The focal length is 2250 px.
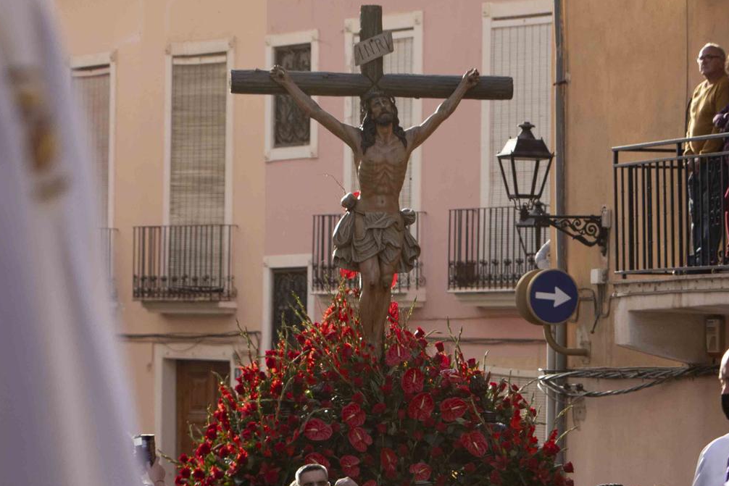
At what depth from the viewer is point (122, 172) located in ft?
114

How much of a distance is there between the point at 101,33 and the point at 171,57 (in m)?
1.69

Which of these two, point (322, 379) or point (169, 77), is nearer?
point (322, 379)

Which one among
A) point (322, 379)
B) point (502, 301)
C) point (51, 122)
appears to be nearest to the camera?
point (51, 122)

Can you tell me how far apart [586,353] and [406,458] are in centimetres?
1012

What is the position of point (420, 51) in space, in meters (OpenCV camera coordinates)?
(0.77, -2.62, 30.79)

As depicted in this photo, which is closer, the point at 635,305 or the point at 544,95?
the point at 635,305

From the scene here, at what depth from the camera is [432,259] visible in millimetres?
30145

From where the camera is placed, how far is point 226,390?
11.7 m

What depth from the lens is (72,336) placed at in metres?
1.86

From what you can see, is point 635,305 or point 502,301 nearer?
point 635,305

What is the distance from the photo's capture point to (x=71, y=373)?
1.85 meters

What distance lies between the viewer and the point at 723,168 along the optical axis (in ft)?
61.7

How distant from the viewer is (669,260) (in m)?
19.8

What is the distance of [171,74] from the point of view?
1338 inches

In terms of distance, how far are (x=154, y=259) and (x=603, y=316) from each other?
1404cm

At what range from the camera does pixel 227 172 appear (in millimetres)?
33292

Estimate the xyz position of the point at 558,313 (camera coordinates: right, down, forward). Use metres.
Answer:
(1.71, 0.62, 19.75)

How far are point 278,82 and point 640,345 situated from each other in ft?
24.6

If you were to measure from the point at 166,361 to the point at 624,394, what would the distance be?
13975mm

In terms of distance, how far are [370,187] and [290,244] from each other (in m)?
19.7

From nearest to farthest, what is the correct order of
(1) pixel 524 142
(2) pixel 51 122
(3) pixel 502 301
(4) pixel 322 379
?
(2) pixel 51 122
(4) pixel 322 379
(1) pixel 524 142
(3) pixel 502 301

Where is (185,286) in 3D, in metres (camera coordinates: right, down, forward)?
(-2.64, 0.64, 33.27)
